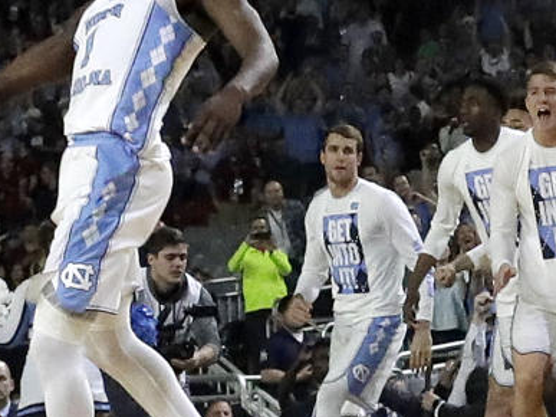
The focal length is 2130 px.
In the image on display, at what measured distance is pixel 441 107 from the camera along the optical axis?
68.0 feet

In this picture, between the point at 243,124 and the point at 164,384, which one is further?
the point at 243,124

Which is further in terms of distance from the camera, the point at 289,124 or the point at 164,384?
the point at 289,124

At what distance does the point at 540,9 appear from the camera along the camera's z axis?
74.6 ft

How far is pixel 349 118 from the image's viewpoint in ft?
70.1

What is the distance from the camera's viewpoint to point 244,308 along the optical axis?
54.7 ft

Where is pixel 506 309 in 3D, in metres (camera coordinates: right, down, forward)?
(1.22, 0.54, 11.31)

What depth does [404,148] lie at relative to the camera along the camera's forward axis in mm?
20605

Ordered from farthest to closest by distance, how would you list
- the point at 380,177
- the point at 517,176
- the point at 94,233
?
the point at 380,177, the point at 517,176, the point at 94,233

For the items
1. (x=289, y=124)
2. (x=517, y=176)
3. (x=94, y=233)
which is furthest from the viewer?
(x=289, y=124)

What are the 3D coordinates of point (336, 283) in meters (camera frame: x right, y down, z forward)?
(0.34, 0.43, 12.15)

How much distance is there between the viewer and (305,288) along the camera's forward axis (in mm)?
12498

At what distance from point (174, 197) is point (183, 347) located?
7.98 metres

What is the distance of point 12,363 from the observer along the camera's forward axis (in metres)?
14.7

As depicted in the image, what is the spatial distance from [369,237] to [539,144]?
1.67 m

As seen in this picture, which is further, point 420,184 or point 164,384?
point 420,184

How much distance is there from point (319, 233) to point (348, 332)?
0.61 m

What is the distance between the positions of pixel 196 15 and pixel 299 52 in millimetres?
16005

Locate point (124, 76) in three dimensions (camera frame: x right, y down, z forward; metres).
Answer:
(-0.50, -0.43, 7.02)

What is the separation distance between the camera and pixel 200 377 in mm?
14499

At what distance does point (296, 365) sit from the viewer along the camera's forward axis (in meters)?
13.5

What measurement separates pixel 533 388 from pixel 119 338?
4.07 m

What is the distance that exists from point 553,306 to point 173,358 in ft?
10.3
